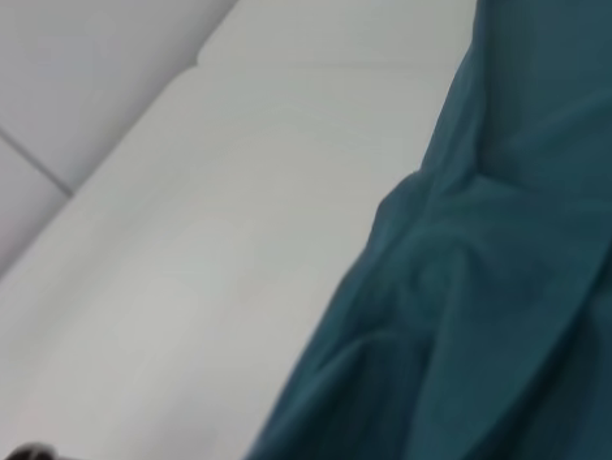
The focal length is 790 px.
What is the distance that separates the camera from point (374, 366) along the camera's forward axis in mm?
362

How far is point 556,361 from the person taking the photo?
0.33m

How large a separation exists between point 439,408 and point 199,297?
0.727 ft

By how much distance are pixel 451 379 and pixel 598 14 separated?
0.24 metres

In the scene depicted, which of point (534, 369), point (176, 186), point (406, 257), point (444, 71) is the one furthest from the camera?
point (176, 186)

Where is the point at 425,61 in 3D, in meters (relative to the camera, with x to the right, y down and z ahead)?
(0.080, -0.113, 0.536)

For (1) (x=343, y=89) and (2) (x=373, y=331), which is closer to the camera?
(2) (x=373, y=331)

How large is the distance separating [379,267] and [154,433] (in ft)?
0.55

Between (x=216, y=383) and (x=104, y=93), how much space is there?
40.2 centimetres

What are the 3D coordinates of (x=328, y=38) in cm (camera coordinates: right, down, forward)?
(1.8, -15.4, 63.9)

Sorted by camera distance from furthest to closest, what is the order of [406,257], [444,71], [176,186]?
1. [176,186]
2. [444,71]
3. [406,257]

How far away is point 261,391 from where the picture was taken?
42.4 cm

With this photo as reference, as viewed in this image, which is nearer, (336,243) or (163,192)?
(336,243)

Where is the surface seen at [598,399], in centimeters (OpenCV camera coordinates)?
(11.3, 6.6, 31.0)

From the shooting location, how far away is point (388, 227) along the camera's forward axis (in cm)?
41.7

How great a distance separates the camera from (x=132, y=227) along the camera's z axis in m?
0.63

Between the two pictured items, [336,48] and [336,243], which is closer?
[336,243]

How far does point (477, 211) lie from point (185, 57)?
48.4 centimetres

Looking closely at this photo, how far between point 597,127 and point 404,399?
170 millimetres

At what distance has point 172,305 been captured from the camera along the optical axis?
524 millimetres

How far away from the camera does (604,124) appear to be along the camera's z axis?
400 millimetres

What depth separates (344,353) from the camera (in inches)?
14.28

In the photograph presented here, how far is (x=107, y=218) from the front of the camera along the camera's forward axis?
2.169 ft
